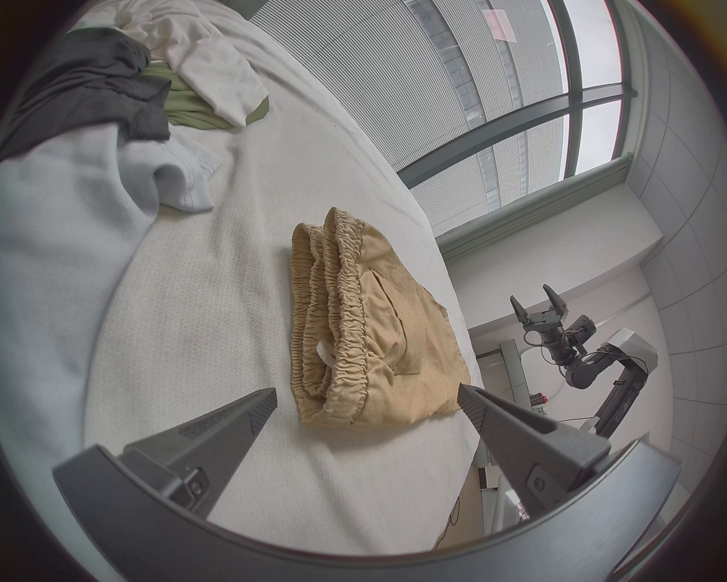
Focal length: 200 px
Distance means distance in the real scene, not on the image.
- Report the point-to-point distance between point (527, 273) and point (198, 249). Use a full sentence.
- In the real scene, point (527, 273) and point (198, 249) are separated by 225.3 centimeters, point to point.
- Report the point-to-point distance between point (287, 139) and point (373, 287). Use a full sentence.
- In the real scene, point (287, 139) and point (373, 287) are separated by 23.7 centimeters, point to point.
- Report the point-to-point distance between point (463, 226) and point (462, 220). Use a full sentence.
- In the real scene, point (463, 226) and point (462, 220) are separated by 11.6 centimeters, point to point.
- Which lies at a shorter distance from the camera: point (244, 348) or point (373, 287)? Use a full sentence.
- Of point (373, 287) and point (244, 348), the one nearer the lens is point (244, 348).
